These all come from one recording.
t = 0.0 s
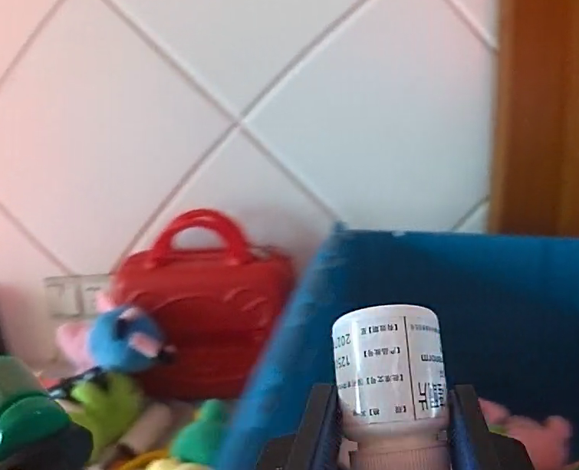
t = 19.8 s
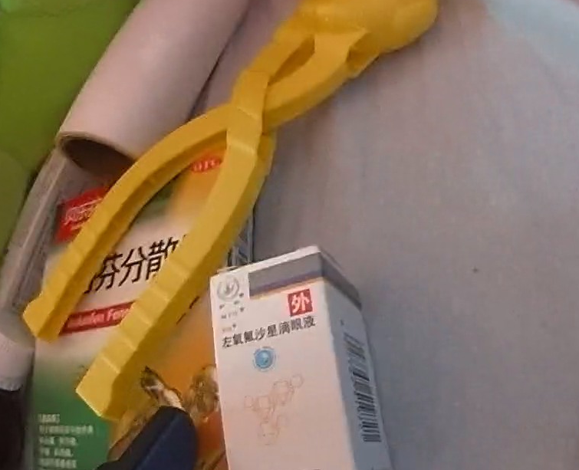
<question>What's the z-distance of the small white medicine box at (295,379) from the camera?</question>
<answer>9.5 cm</answer>
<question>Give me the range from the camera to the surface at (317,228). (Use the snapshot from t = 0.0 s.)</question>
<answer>82.8 cm</answer>
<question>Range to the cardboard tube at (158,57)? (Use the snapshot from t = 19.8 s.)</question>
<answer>16.3 cm</answer>
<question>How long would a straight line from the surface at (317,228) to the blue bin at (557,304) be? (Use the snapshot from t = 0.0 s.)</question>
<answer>42.4 cm</answer>
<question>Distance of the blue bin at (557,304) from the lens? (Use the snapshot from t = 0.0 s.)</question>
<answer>55.6 cm</answer>
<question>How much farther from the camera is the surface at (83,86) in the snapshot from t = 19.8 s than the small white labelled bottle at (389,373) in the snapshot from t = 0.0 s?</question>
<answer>6.4 cm</answer>
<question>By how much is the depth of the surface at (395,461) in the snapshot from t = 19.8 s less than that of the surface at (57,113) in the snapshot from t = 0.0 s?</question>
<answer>66.0 cm</answer>
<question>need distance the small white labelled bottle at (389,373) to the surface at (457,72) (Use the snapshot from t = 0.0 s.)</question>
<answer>77.1 cm</answer>
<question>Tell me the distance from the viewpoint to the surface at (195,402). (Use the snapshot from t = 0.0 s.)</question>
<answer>71.2 cm</answer>
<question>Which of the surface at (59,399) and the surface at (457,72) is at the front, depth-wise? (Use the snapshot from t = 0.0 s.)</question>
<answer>the surface at (59,399)</answer>
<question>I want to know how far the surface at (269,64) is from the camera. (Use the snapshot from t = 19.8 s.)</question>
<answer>15.2 cm</answer>
